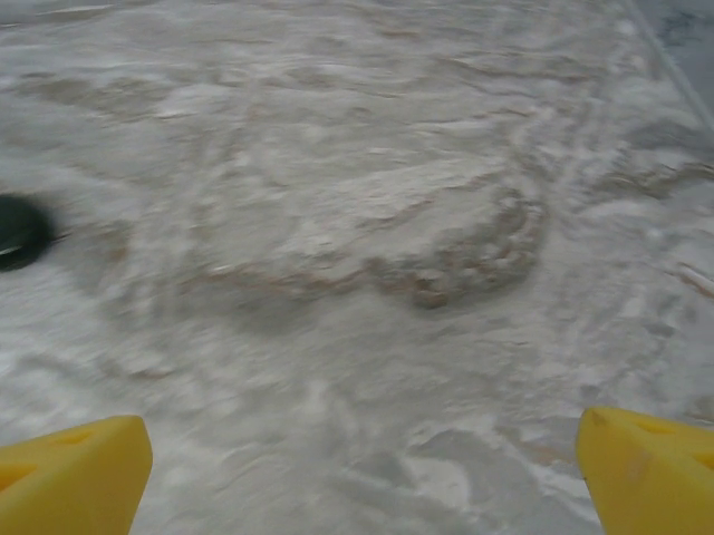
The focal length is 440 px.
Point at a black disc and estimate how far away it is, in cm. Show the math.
Pixel: (20, 233)
Endpoints: (27, 198), (27, 264)
Size in the image = 264 - 198 = 66 px
Real size ≈ 3.9 cm
Depth = focal length · real size / size in the image = 440 · 3.9 / 66 = 26.0 cm
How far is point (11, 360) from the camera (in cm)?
22.7
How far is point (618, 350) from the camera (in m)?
0.226
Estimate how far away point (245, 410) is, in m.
0.215
